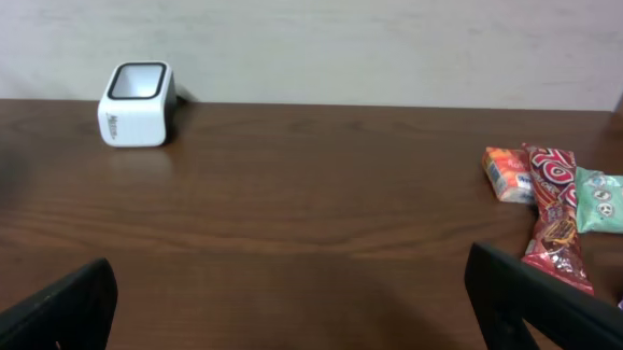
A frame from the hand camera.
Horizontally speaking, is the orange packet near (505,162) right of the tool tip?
yep

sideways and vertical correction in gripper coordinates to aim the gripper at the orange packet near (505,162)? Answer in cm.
26 cm right; 11 cm down

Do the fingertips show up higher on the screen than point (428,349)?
yep

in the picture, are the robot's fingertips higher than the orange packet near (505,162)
nope

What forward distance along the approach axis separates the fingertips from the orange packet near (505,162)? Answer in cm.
30 cm

